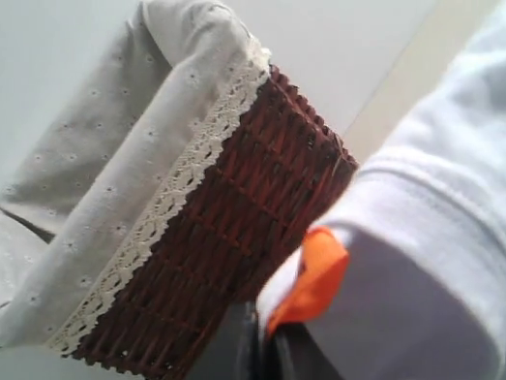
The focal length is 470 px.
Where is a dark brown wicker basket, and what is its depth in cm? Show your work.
Pixel: (283, 167)
Edges: (137, 373), (317, 115)
Span in pixels = √((317 - 137)² + (373 - 115)²) = 315 px
Physical span ≈ 27.3 cm
Distance from the camera = focal length · physical span / span in pixels = 470 · 27.3 / 315 = 40.7 cm
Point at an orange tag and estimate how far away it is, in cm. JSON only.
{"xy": [324, 280], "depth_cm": 10.0}
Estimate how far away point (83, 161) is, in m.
0.520
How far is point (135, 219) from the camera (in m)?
0.339
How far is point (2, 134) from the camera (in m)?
0.490
